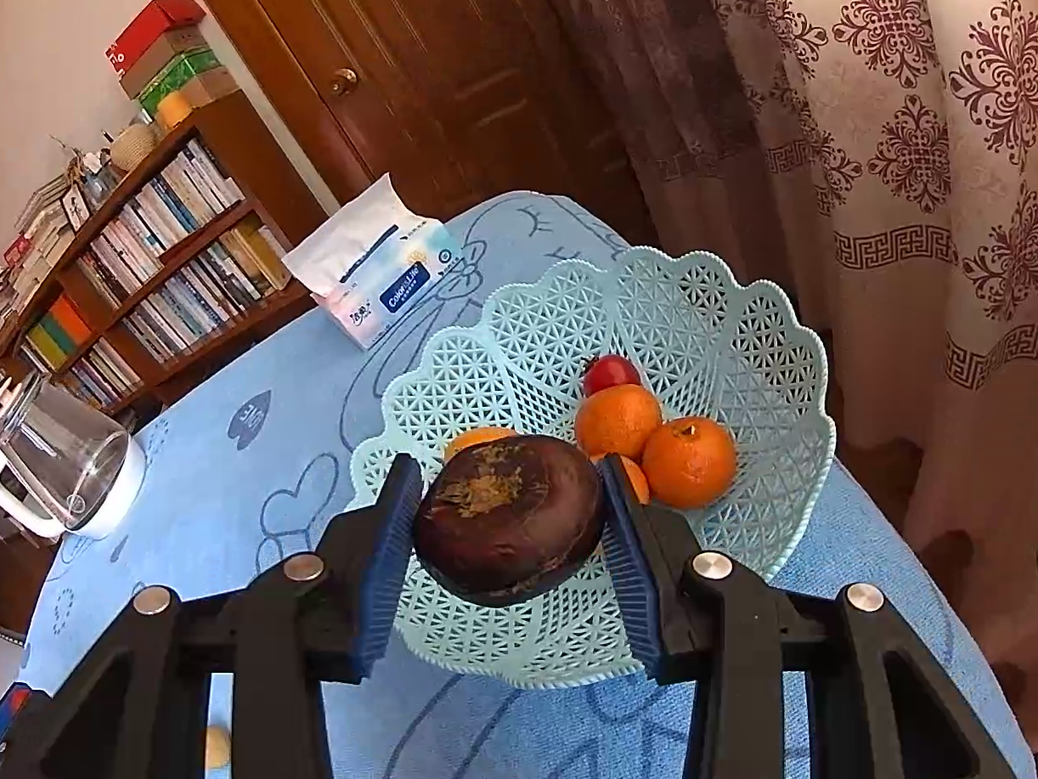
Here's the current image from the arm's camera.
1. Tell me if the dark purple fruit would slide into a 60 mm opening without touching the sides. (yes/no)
Yes.
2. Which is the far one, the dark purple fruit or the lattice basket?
The lattice basket.
